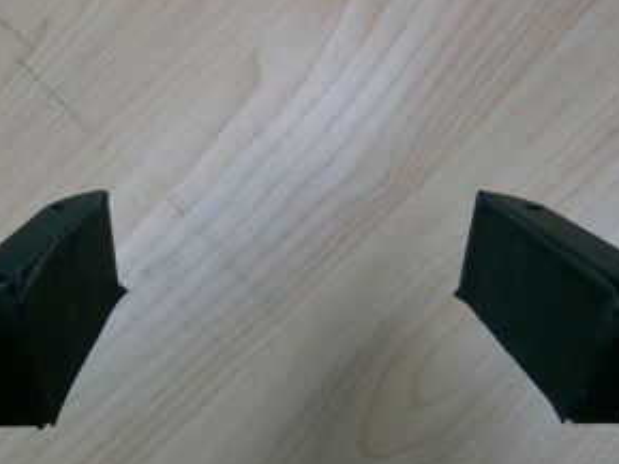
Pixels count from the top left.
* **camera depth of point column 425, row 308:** 14.8 cm
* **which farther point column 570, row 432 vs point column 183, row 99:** point column 183, row 99
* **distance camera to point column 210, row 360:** 15.3 cm
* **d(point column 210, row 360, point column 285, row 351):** 2.6 cm
